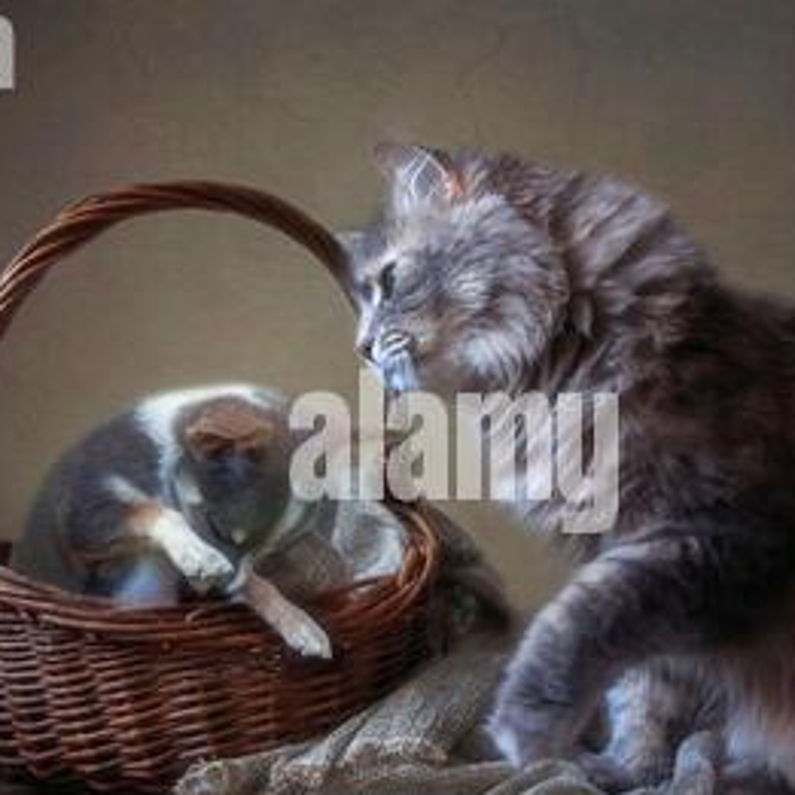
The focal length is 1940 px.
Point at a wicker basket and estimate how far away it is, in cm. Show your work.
Pixel: (120, 653)
Opposite edges: (35, 239), (187, 763)
Span in pixels = √((187 - 35)² + (763 - 239)²) = 546 px
Real span ≈ 30.3 cm
Depth = focal length × real span / span in pixels = 1940 × 30.3 / 546 = 107.7 cm
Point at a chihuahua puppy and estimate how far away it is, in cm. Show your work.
Pixel: (175, 507)
Opposite edges: (28, 519), (312, 504)
Span in pixels = √((312 - 28)² + (519 - 504)²) = 284 px
Real span ≈ 16.0 cm
Depth = focal length × real span / span in pixels = 1940 × 16.0 / 284 = 109.3 cm
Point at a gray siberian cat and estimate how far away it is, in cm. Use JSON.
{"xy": [726, 501], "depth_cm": 102.4}
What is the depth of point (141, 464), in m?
1.105
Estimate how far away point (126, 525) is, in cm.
107.8
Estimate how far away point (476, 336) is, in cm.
109.2
